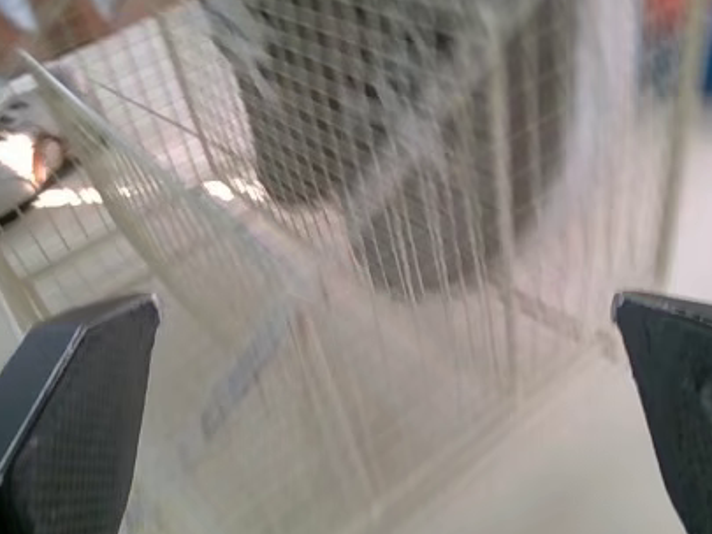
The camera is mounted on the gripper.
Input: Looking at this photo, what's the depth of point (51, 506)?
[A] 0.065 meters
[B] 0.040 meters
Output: [A] 0.065 meters
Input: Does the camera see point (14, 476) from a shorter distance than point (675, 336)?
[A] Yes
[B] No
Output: [A] Yes
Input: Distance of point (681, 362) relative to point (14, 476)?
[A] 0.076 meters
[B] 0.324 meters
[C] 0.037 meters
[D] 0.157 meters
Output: [A] 0.076 meters
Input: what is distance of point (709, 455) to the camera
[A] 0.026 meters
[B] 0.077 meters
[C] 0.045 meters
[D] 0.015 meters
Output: [B] 0.077 meters
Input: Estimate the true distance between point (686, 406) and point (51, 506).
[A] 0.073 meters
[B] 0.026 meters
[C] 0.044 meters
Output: [A] 0.073 meters
